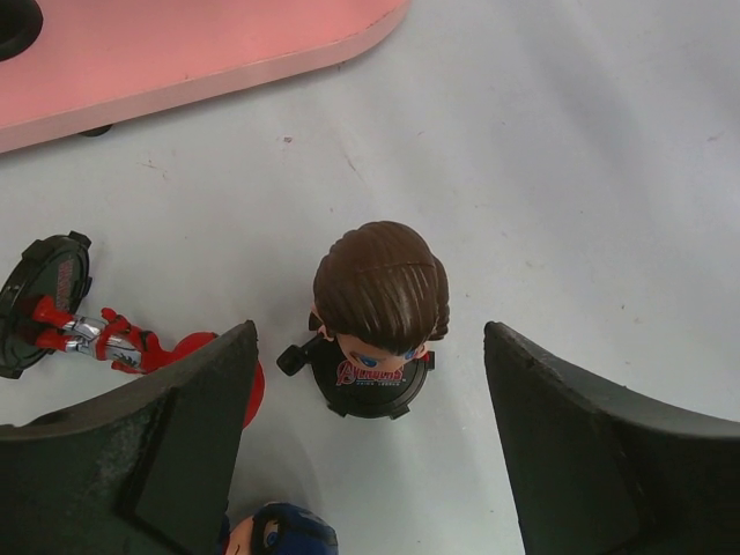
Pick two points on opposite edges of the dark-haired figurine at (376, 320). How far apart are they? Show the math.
Actual span ~ 3.7 cm
Edges: (314, 294), (427, 342)
Span in pixels = sqrt((427 - 314)**2 + (342 - 294)**2) = 123 px
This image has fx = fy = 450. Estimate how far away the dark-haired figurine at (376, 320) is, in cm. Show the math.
Distance = focal length * actual span / span in pixels = 450 * 3.7 / 123 = 13.5 cm
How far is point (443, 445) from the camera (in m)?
0.206
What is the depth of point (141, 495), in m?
0.076
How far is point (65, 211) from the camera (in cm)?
21.2
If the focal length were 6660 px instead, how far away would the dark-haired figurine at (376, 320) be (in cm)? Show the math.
Distance = focal length * actual span / span in pixels = 6660 * 3.7 / 123 = 200.3 cm
